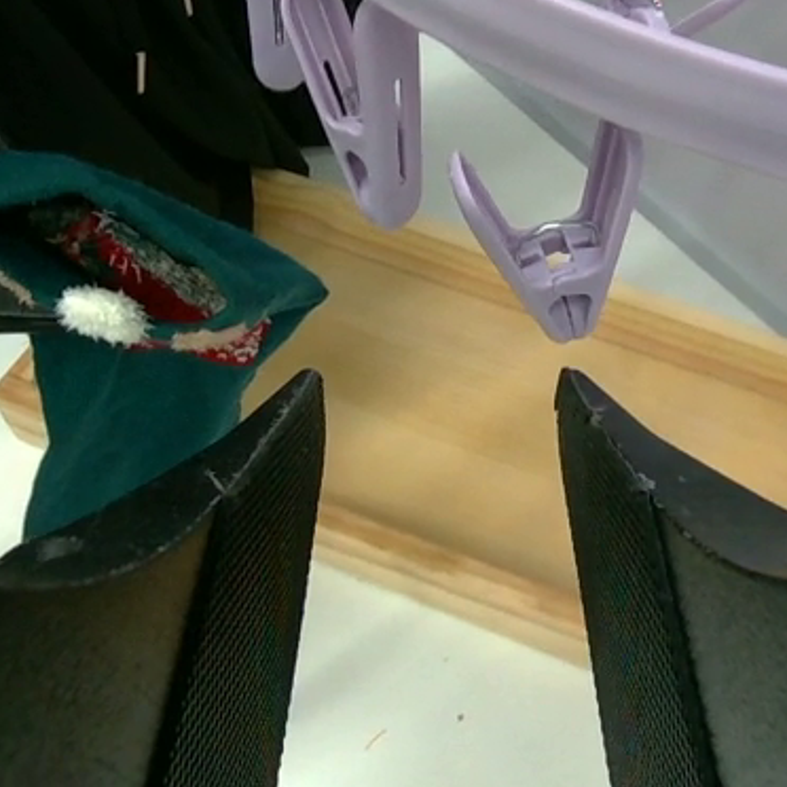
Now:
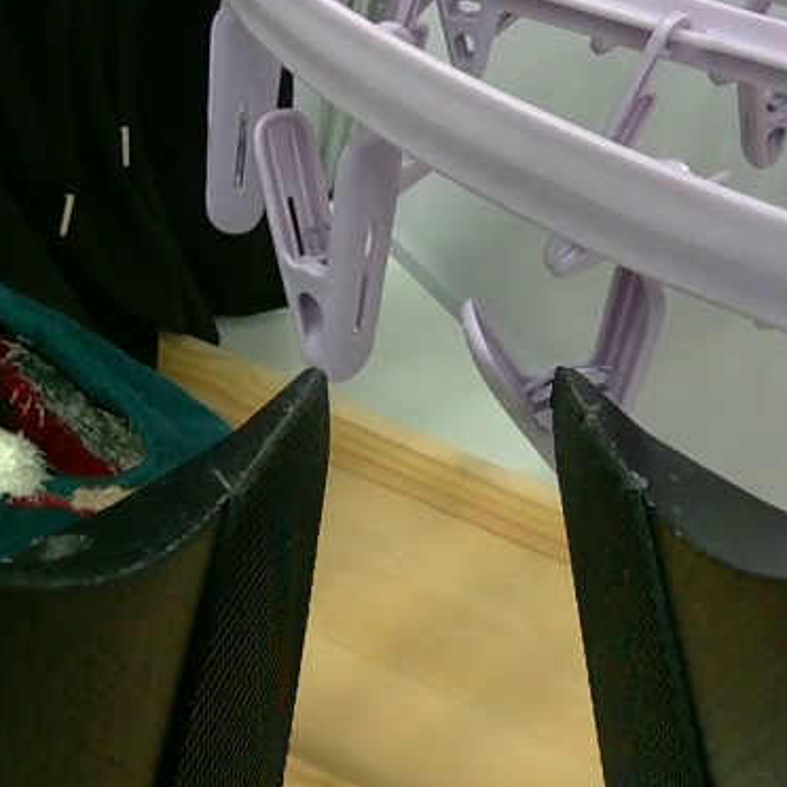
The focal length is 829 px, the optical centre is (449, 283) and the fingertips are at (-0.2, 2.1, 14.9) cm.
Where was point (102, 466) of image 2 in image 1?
[196, 311]
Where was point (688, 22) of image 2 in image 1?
out of view
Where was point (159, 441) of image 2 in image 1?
[236, 289]
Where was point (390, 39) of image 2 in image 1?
out of view
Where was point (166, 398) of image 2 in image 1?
[241, 250]
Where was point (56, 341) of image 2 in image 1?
[135, 212]
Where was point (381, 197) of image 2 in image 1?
[403, 53]
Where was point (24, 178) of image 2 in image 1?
[95, 43]
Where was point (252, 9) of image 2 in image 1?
out of view
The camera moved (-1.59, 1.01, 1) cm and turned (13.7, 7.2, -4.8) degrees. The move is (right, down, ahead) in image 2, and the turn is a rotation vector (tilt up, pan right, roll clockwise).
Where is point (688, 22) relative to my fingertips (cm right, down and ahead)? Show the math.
In image 1: out of view, so can't triangulate
Estimated depth ≈ 20.0 cm
Right of the camera = (x − centre x) × depth ÷ focal length = (688 − 449) × 20.0 ÷ 829 = 5.8 cm
Down from the camera = (y − centre y) × depth ÷ focal length = (22 − 283) × 20.0 ÷ 829 = -6.3 cm
Offset = (right, down, depth) − fingertips = (5.8, -6.3, 20.0) − (-0.2, 2.1, 14.9) = (6.0, -8.4, 5.1) cm
Would closing now pinch that exact spot? no
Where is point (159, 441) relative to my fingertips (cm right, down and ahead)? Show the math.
In image 1: (236, 289)
Lens distortion: small
Without the rotation = (236, 289) rotated by (-13.7, -7.2, 4.8) degrees = (104, 472)
Shift in x = 104 − 159 = -55 px
Pixels from centre = 104 − 449 = -345 px
Depth = (focal length × move right − pixels from centre × move ahead) ÷ shift = (829 × (-1.59) − (-345) × 1) ÷ (-55) = (-1318.11 − (-345)) ÷ (-55) = -973.11 ÷ (-55) = 17.7 cm
Right of the camera = (x − centre x) × depth ÷ focal length = (159 − 449) × 17.7 ÷ 829 = -6.2 cm
Down from the camera = (y − centre y) × depth ÷ focal length = (441 − 283) × 17.7 ÷ 829 = 3.4 cm
Offset = (right, down, depth) − fingertips = (-6.2, 3.4, 17.7) − (-0.2, 2.1, 14.9) = (-6.0, 1.3, 2.8) cm
Would closing now pinch that exact spot? no
